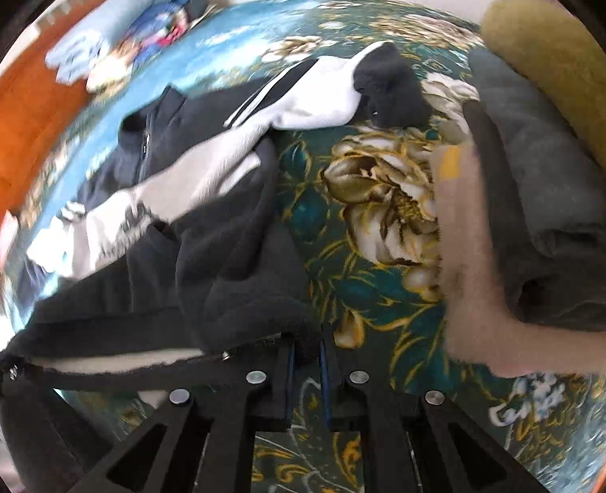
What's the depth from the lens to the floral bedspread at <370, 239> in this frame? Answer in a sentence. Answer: The camera depth at the floral bedspread at <370, 239> is 21.2 centimeters.
